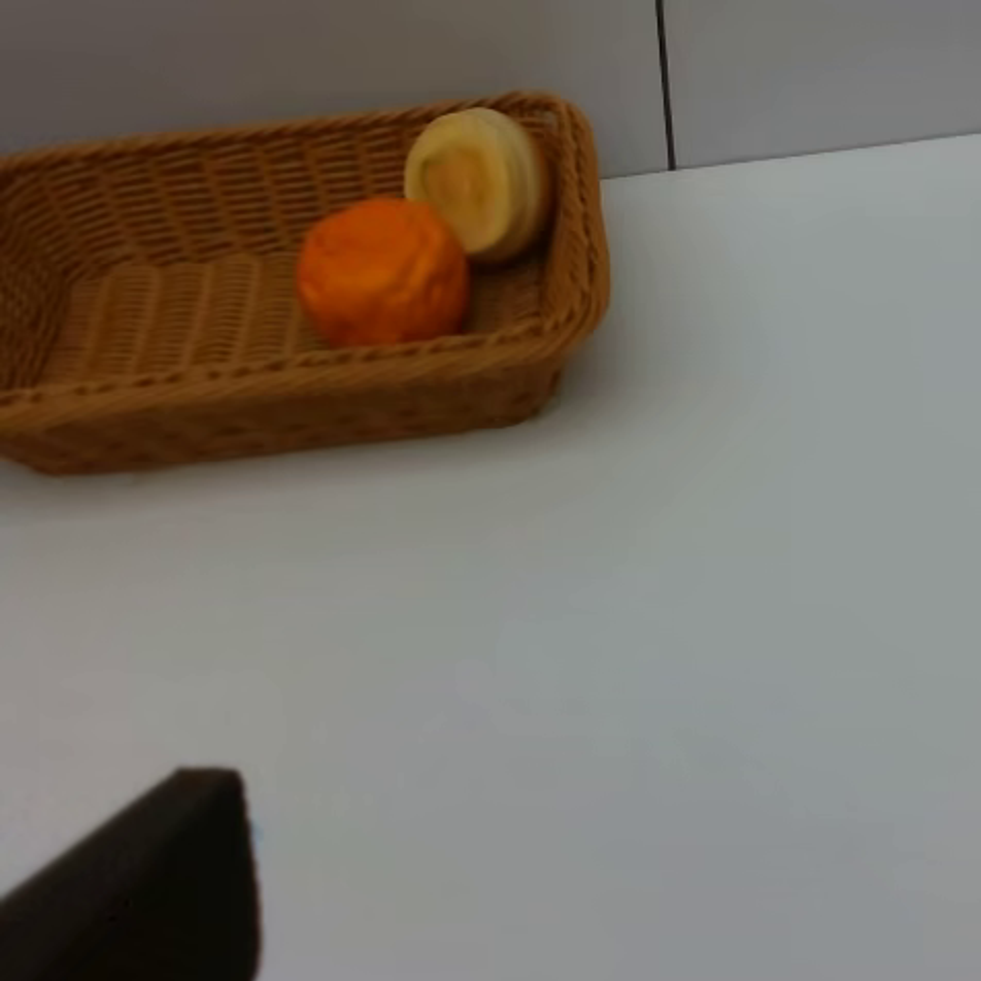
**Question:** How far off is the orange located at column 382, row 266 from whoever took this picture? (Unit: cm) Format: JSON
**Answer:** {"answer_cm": 52.9}

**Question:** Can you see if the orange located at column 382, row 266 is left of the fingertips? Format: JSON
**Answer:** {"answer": true}

